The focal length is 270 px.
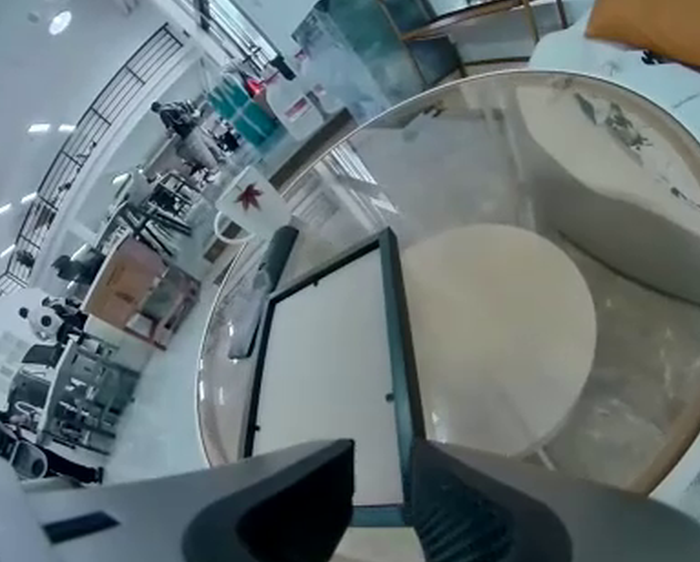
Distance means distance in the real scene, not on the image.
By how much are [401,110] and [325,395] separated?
1.602 ft

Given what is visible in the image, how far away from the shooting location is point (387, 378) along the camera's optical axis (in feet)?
0.432

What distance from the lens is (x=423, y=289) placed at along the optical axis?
0.520 meters

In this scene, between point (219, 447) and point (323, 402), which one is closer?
point (323, 402)

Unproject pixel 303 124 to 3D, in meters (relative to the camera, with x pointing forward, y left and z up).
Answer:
(2.000, 0.372, 1.188)

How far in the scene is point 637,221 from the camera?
0.353m

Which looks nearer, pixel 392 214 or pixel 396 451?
pixel 396 451

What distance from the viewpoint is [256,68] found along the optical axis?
15.010 ft

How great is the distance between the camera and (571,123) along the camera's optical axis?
477mm

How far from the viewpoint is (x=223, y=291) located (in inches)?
18.05

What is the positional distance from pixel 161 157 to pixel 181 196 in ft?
6.200

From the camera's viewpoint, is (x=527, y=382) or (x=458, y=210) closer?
(x=527, y=382)

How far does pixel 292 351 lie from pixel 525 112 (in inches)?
17.02

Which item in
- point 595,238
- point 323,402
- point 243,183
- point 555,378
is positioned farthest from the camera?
point 595,238

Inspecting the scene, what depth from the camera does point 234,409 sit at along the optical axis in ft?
1.006

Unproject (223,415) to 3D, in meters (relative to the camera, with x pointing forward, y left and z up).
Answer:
(0.296, 0.154, -0.155)

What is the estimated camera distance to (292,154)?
199.1 cm

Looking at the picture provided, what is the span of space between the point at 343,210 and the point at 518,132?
0.343m

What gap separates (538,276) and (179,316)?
258.4cm

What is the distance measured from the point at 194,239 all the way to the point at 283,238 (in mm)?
2597

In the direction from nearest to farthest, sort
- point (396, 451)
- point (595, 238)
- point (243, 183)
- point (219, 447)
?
point (396, 451) < point (219, 447) < point (243, 183) < point (595, 238)

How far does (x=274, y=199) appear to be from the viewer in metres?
0.396

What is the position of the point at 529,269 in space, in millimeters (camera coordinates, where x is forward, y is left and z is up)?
(397, -293, 24)
